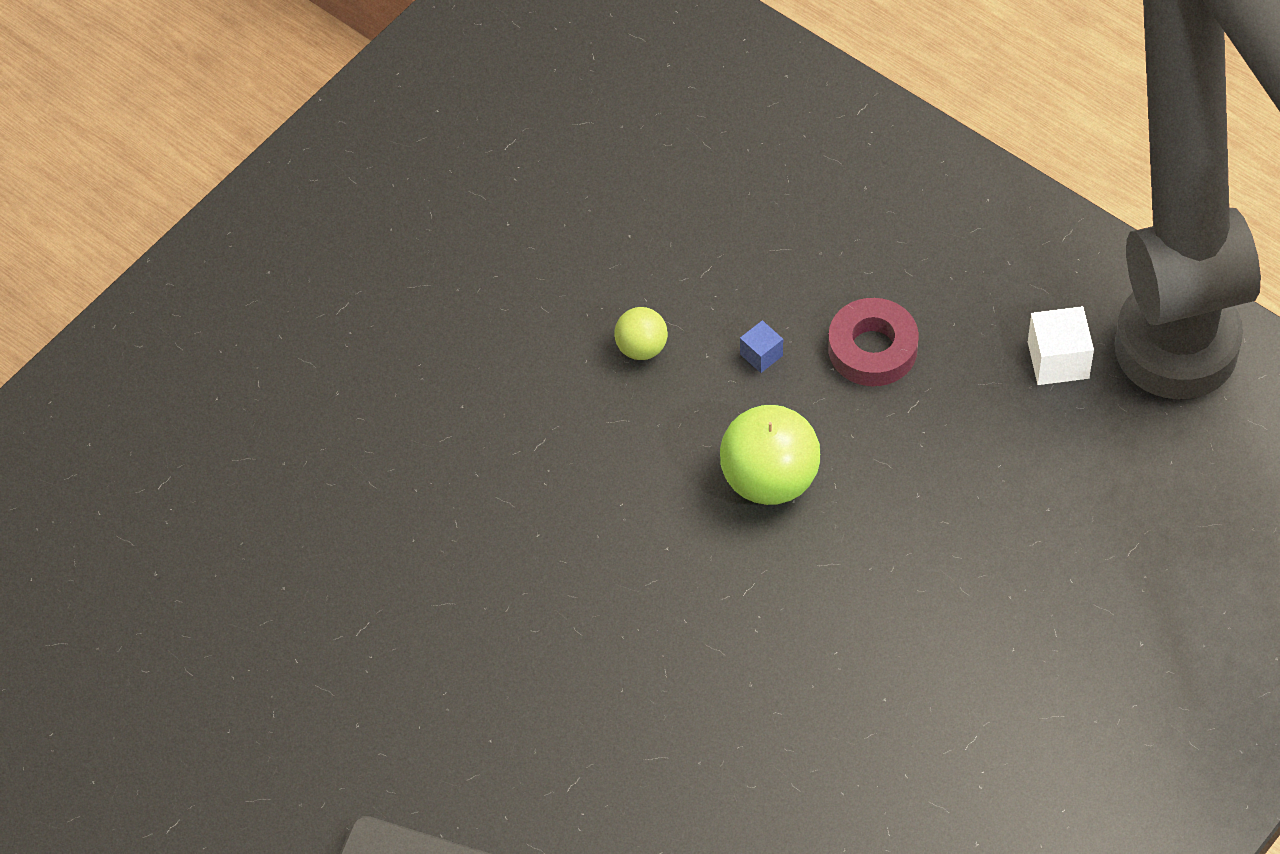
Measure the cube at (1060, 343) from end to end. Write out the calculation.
Real size ≈ 5.3 cm
Edge pixels: (1056, 310), (1065, 381)
Size in the image = √((1065 − 1056)² + (381 − 310)²) = 72 px
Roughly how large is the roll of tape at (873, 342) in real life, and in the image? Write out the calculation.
Real size ≈ 6.6 cm
Edge pixels: (828, 342), (917, 342)
Size in the image = 917 − 828 = 89 px
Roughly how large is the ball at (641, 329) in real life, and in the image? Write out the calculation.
Real size ≈ 3.9 cm
Edge pixels: (641, 307), (641, 359)
Size in the image = 359 − 307 = 52 px
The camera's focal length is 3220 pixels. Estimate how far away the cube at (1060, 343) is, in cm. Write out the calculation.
Depth = focal length × real size / size in the image = 3220 × 5.3 / 72 = 237.0 cm
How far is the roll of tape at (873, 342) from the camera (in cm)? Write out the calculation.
Depth = focal length × real size / size in the image = 3220 × 6.6 / 89 = 238.8 cm
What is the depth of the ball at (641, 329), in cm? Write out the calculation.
Depth = focal length × real size / size in the image = 3220 × 3.9 / 52 = 241.5 cm
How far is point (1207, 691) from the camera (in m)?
2.267
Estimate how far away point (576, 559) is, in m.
2.339
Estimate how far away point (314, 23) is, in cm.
373.4
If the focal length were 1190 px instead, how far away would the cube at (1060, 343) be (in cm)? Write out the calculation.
Depth = focal length × real size / size in the image = 1190 × 5.3 / 72 = 87.6 cm
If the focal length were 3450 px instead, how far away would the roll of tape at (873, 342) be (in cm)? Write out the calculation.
Depth = focal length × real size / size in the image = 3450 × 6.6 / 89 = 255.8 cm
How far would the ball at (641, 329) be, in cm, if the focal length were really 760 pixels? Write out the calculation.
Depth = focal length × real size / size in the image = 760 × 3.9 / 52 = 57.0 cm
